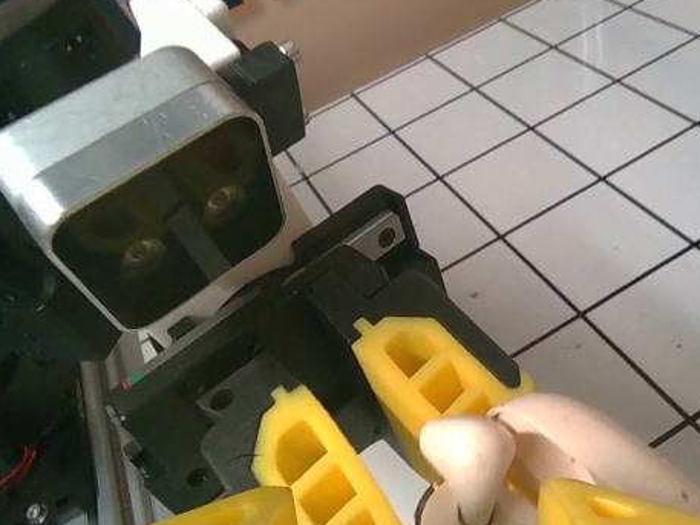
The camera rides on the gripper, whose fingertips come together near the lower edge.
The depth of the earbud seen at 471,456 is 0.10m.
Aligning the claw with the earbud seen at 471,456 in the gripper's own frame takes 0.01m right and 0.00m up.
